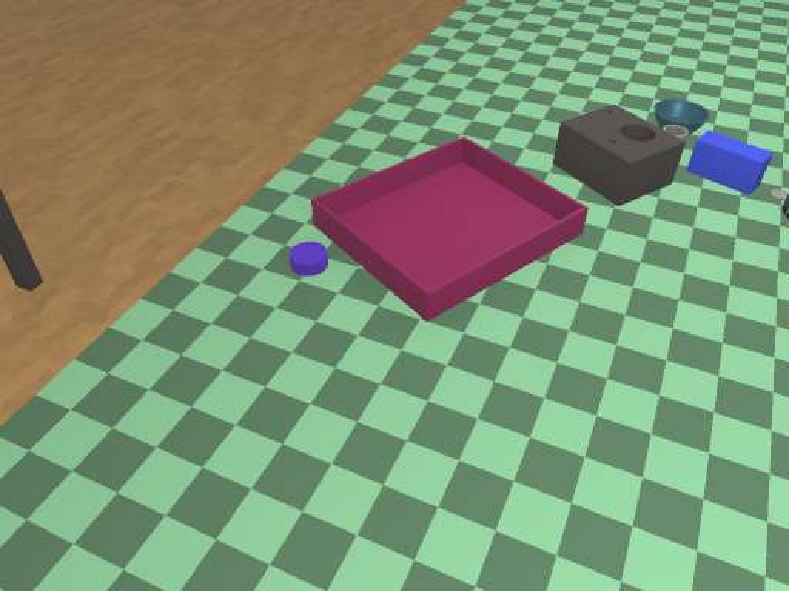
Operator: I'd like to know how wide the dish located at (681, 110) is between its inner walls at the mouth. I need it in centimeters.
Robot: 8
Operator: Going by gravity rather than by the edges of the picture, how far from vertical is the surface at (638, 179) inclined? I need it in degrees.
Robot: 0
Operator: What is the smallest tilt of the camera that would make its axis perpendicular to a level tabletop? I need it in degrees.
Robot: 48
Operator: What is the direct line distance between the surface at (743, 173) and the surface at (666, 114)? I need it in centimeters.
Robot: 21
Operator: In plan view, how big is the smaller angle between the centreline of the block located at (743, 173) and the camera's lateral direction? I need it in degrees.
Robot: 43
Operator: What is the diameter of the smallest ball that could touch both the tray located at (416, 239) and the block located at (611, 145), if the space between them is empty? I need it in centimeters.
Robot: 8
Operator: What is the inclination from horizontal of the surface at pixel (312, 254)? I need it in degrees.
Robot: 1
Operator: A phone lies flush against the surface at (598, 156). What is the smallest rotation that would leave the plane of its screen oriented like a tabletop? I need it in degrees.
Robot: 89
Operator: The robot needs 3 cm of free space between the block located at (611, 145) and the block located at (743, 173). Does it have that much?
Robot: Yes
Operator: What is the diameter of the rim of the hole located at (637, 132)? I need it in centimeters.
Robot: 5
